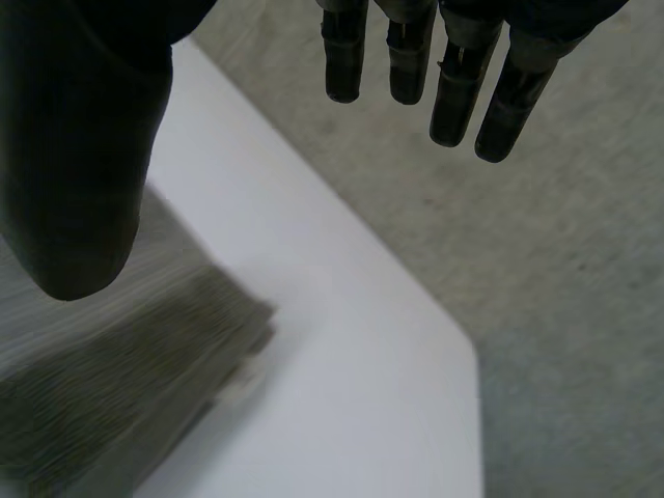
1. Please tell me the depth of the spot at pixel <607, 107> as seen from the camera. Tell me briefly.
Close to 0.548 meters.
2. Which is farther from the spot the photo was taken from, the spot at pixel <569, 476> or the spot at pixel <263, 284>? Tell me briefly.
Probably the spot at pixel <569, 476>.
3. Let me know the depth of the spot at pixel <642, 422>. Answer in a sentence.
It's about 0.653 meters away.
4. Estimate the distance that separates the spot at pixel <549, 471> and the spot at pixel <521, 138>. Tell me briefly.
Just about 0.593 meters.
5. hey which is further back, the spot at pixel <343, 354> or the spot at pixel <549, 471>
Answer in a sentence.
My answer is the spot at pixel <549, 471>.
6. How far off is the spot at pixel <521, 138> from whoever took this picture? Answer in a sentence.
It's about 0.590 meters away.
